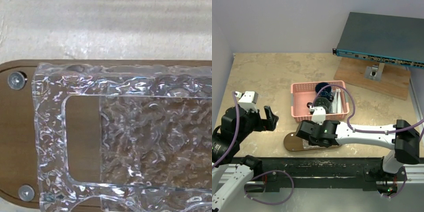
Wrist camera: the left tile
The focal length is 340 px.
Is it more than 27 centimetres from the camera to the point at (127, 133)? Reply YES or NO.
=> NO
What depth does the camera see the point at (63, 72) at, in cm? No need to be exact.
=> 14 centimetres
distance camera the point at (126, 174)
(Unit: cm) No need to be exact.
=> 13 centimetres
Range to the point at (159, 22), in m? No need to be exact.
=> 0.23 metres
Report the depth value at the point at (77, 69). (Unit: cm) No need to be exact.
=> 14 centimetres
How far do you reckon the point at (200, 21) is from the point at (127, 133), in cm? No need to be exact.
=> 13 centimetres
